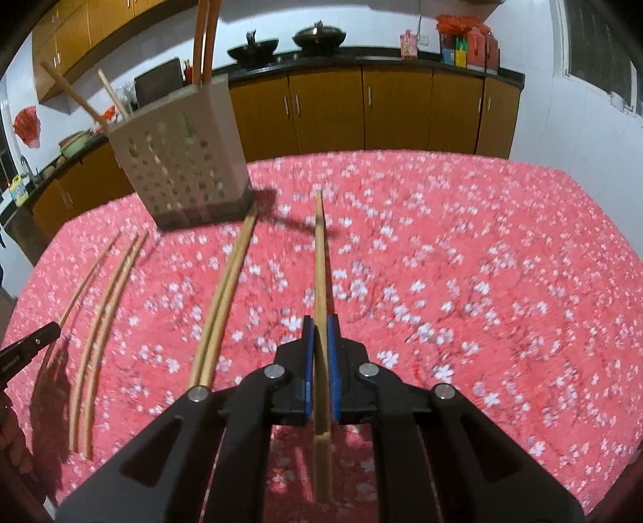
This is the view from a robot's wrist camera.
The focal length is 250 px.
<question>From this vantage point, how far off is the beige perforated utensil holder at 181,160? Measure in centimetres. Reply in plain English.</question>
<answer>Looking through the camera, the beige perforated utensil holder at 181,160 is about 19.4 cm away.</answer>
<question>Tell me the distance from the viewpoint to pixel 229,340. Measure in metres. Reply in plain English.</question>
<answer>Pixel 229,340 appears at a camera distance of 0.156 m.</answer>
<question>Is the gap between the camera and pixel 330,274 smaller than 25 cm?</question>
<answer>Yes.</answer>
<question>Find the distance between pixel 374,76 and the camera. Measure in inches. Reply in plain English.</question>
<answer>From where the picture was taken, pixel 374,76 is about 39.4 in away.</answer>
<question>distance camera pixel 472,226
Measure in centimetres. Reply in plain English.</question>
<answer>Measured from the camera, pixel 472,226 is 21.7 cm away.</answer>
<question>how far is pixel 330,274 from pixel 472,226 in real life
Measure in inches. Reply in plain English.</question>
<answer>The 3D distance between pixel 472,226 and pixel 330,274 comes to 6.2 in.</answer>
